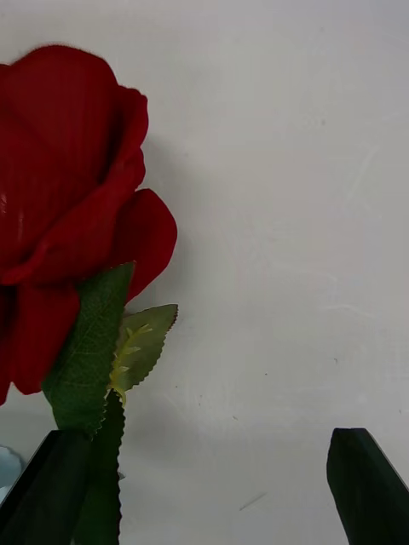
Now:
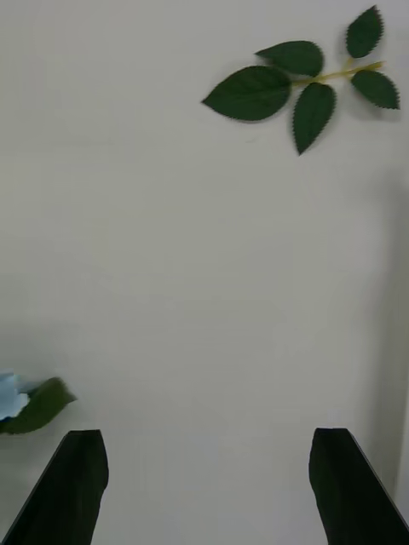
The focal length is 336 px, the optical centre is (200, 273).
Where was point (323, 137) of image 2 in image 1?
out of view
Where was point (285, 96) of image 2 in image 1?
out of view
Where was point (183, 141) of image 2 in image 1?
out of view
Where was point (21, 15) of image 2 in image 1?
out of view
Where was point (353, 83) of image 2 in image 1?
out of view
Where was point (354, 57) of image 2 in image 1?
out of view
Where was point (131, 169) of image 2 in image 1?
out of view
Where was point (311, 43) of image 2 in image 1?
out of view
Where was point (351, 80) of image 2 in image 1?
out of view
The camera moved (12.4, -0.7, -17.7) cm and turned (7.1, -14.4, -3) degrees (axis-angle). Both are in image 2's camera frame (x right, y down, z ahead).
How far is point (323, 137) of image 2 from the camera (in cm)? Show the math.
In image 1: out of view, so can't triangulate
Estimated depth ~ 28.6 cm
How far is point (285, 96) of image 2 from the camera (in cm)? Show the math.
In image 1: out of view, so can't triangulate
Estimated depth ~ 28.4 cm
